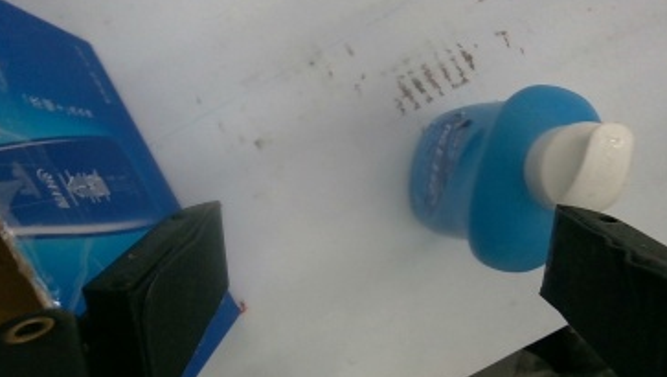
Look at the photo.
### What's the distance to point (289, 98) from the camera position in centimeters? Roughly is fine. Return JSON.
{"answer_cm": 32}

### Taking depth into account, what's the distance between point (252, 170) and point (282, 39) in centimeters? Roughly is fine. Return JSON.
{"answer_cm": 11}

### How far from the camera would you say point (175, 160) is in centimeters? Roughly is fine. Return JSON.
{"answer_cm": 32}

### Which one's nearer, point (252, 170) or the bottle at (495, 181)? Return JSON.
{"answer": "bottle at (495, 181)"}

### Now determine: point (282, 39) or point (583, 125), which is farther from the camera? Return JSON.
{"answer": "point (282, 39)"}

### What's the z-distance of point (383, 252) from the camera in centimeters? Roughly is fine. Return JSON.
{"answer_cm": 33}

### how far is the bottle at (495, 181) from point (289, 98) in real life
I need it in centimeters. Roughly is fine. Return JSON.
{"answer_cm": 20}

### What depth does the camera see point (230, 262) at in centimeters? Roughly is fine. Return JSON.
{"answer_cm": 33}

